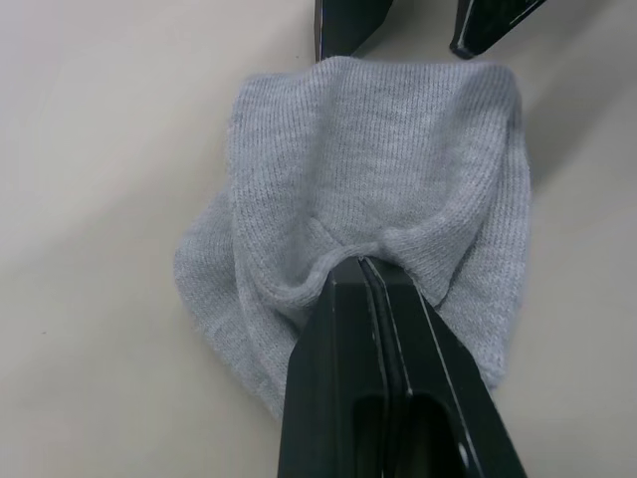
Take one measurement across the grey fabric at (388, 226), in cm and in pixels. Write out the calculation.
True span ≈ 9.0 cm
Edges: (176, 254), (528, 208)
Span in pixels = √((528 - 176)² + (254 - 208)²) = 355 px
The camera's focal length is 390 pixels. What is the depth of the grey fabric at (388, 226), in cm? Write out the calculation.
Depth = focal length × true span / span in pixels = 390 × 9.0 / 355 = 9.9 cm
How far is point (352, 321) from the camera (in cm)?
6.5
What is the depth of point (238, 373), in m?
0.093
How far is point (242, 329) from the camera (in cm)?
9.5
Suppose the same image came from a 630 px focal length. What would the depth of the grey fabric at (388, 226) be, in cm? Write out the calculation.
Depth = focal length × true span / span in pixels = 630 × 9.0 / 355 = 16.0 cm
